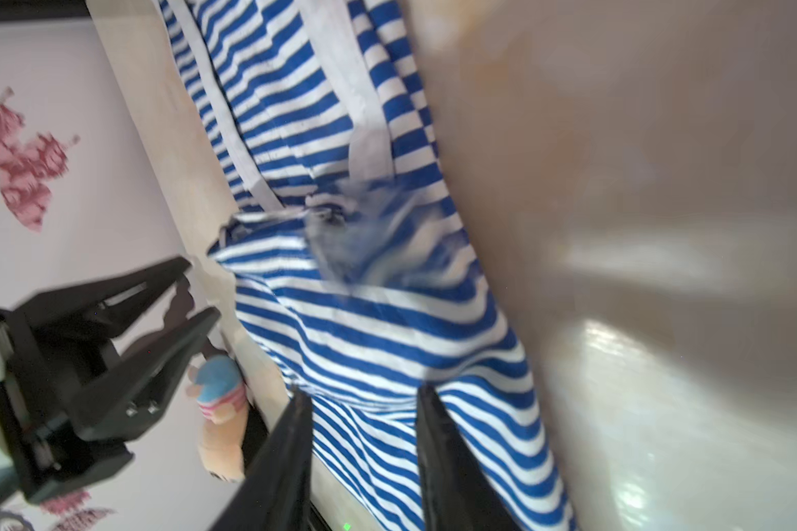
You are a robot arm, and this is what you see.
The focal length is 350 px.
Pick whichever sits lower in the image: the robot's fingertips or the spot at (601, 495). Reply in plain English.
The spot at (601, 495) is lower in the image.

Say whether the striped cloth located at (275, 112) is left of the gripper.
Yes

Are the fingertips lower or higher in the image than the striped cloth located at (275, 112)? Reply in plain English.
In the image, the fingertips appear lower than the striped cloth located at (275, 112).

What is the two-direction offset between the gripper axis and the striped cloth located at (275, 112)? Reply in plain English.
The in-plane displacement from the gripper axis to the striped cloth located at (275, 112) amounts to 4.5 cm to the left and 5.5 cm up.

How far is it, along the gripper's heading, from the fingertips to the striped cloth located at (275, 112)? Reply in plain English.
The approach-axis offset between the TCP and the striped cloth located at (275, 112) is 10.6 cm.

